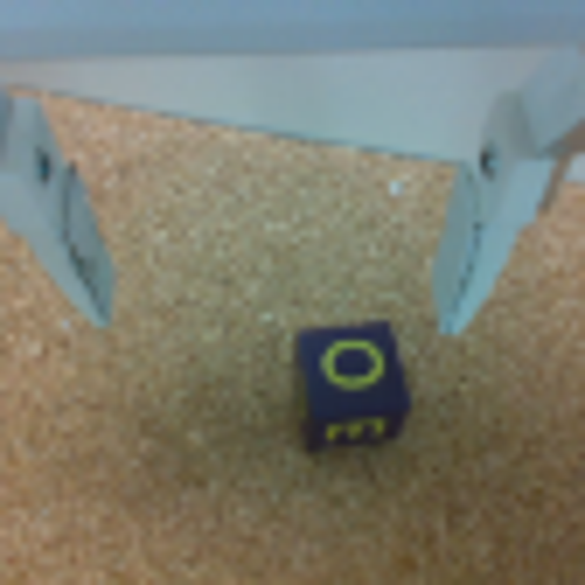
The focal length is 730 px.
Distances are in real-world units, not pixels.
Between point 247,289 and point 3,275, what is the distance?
0.336 feet

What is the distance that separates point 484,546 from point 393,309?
0.328 ft

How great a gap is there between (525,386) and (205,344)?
130 mm

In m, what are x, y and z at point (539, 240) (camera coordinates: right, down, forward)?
(0.110, -0.024, 0.336)

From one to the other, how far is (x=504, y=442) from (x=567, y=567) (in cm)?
4.7

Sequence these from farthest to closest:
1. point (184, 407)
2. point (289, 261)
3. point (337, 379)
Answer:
point (289, 261)
point (184, 407)
point (337, 379)

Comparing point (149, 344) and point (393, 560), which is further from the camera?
point (149, 344)

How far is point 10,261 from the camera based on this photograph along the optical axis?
314 millimetres

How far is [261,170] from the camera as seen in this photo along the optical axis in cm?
34.9

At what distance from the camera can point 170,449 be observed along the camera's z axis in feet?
0.892

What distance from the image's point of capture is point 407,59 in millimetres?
379

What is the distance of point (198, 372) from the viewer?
28.9 centimetres

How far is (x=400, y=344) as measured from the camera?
11.88 inches

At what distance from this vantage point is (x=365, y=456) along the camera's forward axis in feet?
0.901

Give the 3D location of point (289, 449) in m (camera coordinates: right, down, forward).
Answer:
(-0.004, 0.058, 0.274)

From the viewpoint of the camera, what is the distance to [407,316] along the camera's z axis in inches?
12.16

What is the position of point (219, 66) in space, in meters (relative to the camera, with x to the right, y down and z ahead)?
(-0.040, -0.115, 0.372)

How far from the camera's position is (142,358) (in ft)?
0.957

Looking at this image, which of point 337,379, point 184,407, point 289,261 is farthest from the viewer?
point 289,261

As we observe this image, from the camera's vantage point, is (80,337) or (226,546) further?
(80,337)

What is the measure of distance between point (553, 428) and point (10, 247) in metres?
0.236

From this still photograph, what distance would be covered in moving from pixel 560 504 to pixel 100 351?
183 millimetres

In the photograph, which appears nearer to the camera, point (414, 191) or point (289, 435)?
point (289, 435)
